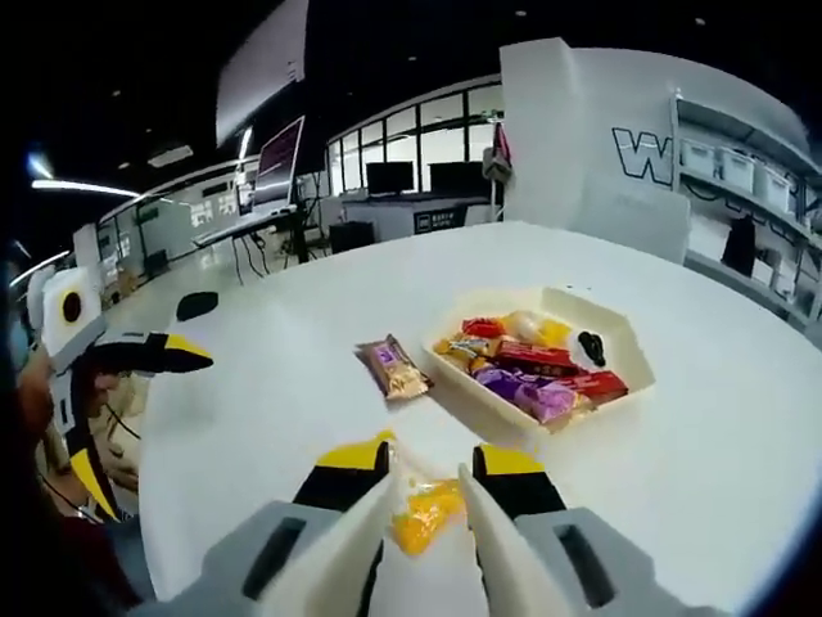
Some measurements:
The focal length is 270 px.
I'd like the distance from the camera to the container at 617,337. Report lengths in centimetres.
23.2 centimetres
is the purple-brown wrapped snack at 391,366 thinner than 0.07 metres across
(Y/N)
Y
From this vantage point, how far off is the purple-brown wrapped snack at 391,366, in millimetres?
218 millimetres
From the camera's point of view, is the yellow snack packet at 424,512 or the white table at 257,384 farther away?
the white table
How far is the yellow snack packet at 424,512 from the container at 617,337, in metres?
0.245 metres
